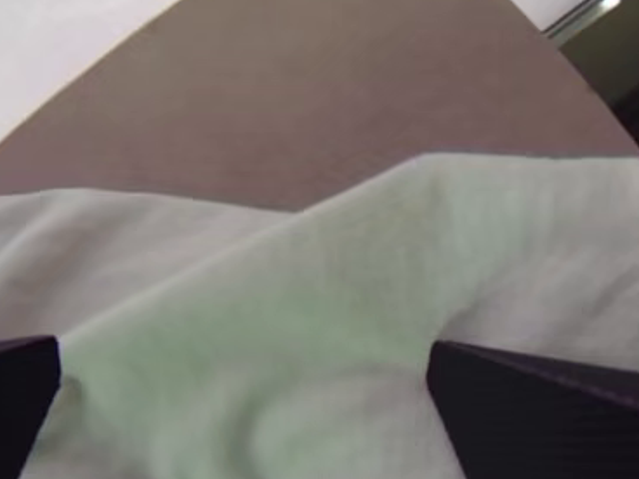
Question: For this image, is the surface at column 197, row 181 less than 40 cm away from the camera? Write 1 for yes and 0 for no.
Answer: 1

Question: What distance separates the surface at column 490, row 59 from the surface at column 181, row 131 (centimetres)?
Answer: Around 10.9 cm

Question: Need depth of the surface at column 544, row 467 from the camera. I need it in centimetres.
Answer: Around 7.5 cm

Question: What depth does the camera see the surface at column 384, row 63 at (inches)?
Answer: Around 7.5 in

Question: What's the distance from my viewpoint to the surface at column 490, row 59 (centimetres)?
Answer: Around 17.9 cm

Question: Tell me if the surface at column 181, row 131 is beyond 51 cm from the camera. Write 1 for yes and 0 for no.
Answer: 0

